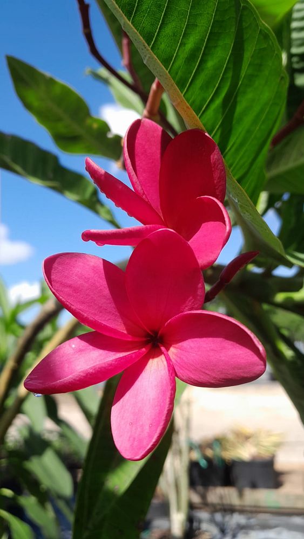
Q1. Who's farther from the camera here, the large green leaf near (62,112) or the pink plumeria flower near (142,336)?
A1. The large green leaf.

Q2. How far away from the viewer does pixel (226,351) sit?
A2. About 23.0 cm.

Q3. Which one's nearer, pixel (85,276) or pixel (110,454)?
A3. Pixel (85,276).

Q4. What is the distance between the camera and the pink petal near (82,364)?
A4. About 24.0 cm.

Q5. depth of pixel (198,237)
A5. About 24.2 cm.

